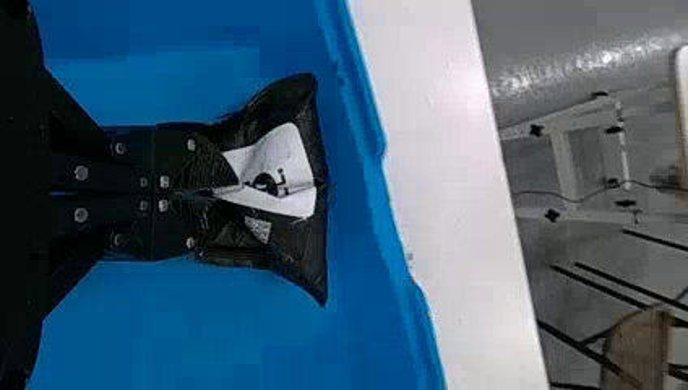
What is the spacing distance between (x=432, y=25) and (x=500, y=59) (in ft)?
4.648

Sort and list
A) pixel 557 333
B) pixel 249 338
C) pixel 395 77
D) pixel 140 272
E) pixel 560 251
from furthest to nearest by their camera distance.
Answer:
pixel 560 251 > pixel 557 333 > pixel 395 77 > pixel 249 338 > pixel 140 272

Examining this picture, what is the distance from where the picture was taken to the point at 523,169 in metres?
1.585

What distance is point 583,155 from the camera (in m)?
1.714

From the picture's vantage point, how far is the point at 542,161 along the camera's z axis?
5.414ft

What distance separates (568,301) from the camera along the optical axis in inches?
68.68

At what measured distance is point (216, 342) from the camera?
0.223 metres

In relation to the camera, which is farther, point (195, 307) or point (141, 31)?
point (195, 307)

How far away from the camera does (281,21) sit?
21.1 cm

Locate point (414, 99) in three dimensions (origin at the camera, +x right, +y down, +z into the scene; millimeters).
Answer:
(60, -80, 301)

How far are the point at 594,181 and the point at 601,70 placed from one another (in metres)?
0.626

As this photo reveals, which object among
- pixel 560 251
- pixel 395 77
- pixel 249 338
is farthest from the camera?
pixel 560 251

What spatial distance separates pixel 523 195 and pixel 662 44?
5.427 feet

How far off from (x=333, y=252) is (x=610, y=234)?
2.242 meters

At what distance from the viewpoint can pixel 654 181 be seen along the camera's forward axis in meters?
1.105

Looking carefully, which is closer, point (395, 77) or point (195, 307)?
point (195, 307)

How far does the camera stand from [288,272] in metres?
0.186

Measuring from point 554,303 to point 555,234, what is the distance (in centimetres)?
33.1

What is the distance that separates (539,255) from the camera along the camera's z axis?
164.4 cm

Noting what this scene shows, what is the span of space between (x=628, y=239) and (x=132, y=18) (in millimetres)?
2553

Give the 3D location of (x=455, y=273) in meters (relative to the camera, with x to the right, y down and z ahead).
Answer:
(0.102, 0.074, 0.324)

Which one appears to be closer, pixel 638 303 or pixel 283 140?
pixel 283 140

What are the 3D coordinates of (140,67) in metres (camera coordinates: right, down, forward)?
(-0.122, -0.075, 0.208)
